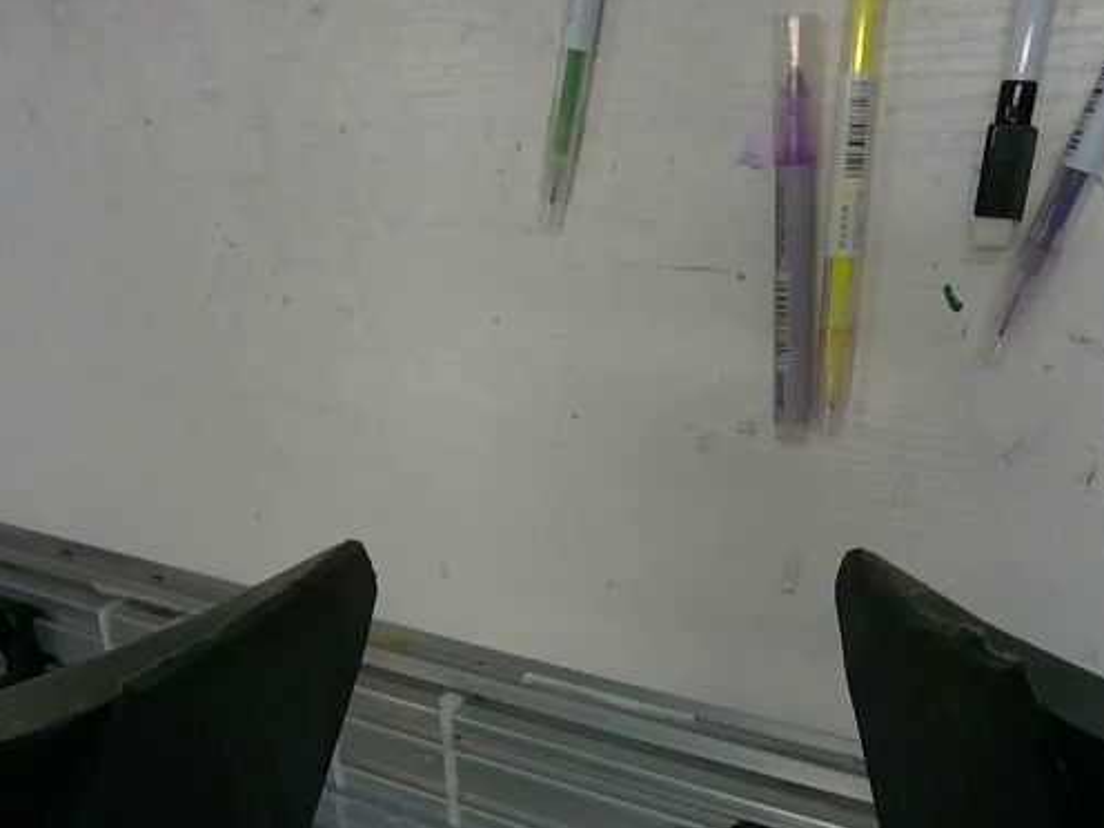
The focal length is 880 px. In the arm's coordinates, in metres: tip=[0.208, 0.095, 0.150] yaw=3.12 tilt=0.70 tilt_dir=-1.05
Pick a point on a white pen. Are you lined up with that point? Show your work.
White pen: pixel (1011, 141)
Going straight down, the gripper lands at: (794, 402)
Gap right in the image ≈ 0.053 m
Gap up in the image ≈ 0.073 m
Image right, in the arm's axes = (cos(yaw), sin(yaw)) = (cos(3.12), sin(3.12)) = (-1.000, 0.022)
Image up, in the arm's axes = (-sin(yaw), cos(yaw)) = (-0.022, -1.000)
Move = gap right · image right + gap up · image up = 0.053 · (-1.000, 0.022) + 0.073 · (-0.022, -1.000) = (-0.055, -0.072) m
Goal = tip + move = (0.208, 0.095) + (-0.055, -0.072) = (0.153, 0.023) m
Distance to move = √((-0.055)² + (-0.072)²) = 0.091 m
Lined up (within 0.02 m)? 0.091 ≥ 0.02, so no
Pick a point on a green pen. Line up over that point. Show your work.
Green pen: pixel (566, 132)
Going straight down, the gripper lands at: (794, 402)
Gap right in the image ≈ -0.078 m
Gap up in the image ≈ 0.078 m
Image right, in the arm's axes = (cos(yaw), sin(yaw)) = (cos(3.12), sin(3.12)) = (-1.000, 0.022)
Image up, in the arm's axes = (-sin(yaw), cos(yaw)) = (-0.022, -1.000)
Move = gap right · image right + gap up · image up = -0.078 · (-1.000, 0.022) + 0.078 · (-0.022, -1.000) = (0.076, -0.080) m
Goal = tip + move = (0.208, 0.095) + (0.076, -0.080) = (0.284, 0.015) m
Distance to move = √(0.076² + (-0.080)²) = 0.110 m
Lined up to begin with (within 0.02 m)? 0.110 ≥ 0.02, so no
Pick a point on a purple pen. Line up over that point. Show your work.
Purple pen: pixel (795, 107)
Going straight down, the gripper lands at: (794, 402)
Gap right in the image ≈ -0.005 m
Gap up in the image ≈ 0.084 m
Image right, in the arm's axes = (cos(yaw), sin(yaw)) = (cos(3.12), sin(3.12)) = (-1.000, 0.022)
Image up, in the arm's axes = (-sin(yaw), cos(yaw)) = (-0.022, -1.000)
Move = gap right · image right + gap up · image up = -0.005 · (-1.000, 0.022) + 0.084 · (-0.022, -1.000) = (0.003, -0.084) m
Goal = tip + move = (0.208, 0.095) + (0.003, -0.084) = (0.211, 0.011) m
Distance to move = √(0.003² + (-0.084)²) = 0.084 m
Lined up to begin with (within 0.02 m)? 0.084 ≥ 0.02, so no
